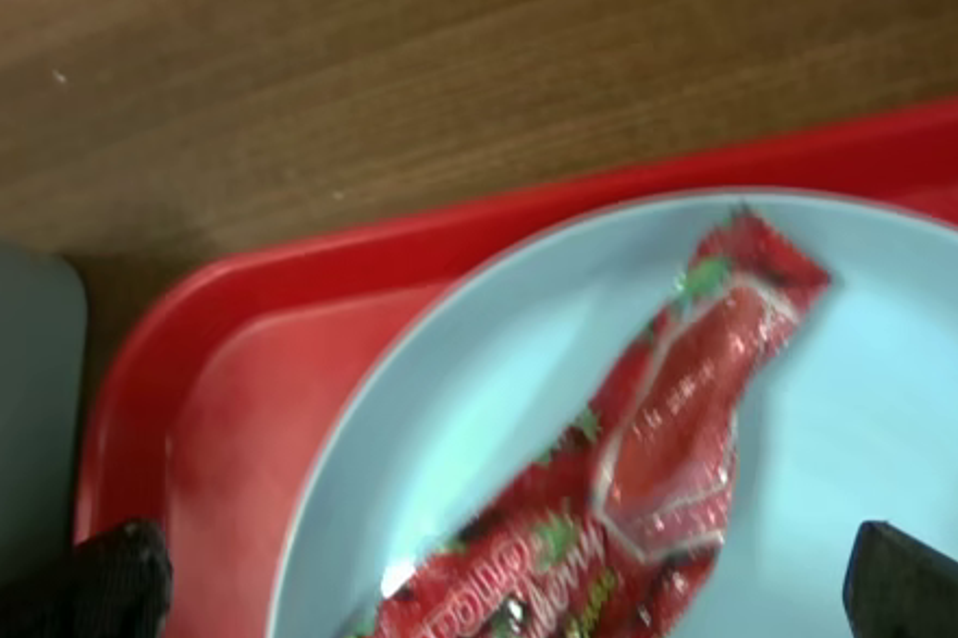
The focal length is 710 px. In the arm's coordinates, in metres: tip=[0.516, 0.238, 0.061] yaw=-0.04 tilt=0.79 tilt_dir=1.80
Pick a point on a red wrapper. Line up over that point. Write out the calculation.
Red wrapper: at (541, 604)
Going straight down, the gripper lands at: (572, 546)
Offset right in the picture ≈ -0.007 m
Offset up in the picture ≈ -0.011 m
Picture right, in the arm's axes = (cos(yaw), sin(yaw)) = (cos(-0.04), sin(-0.04)) = (0.999, -0.040)
Picture up, in the arm's axes = (-sin(yaw), cos(yaw)) = (0.040, 0.999)
Move = offset right × picture right + offset up × picture up = -0.007 × (0.999, -0.040) + (-0.011) × (0.040, 0.999) = (-0.007, -0.011) m
New position = tip + move = (0.516, 0.238) + (-0.007, -0.011) = (0.509, 0.227) m
Length of the move = √((-0.007)² + (-0.011)²) = 0.013 m
Already lined up (within 0.02 m)? 0.013 < 0.02, so yes
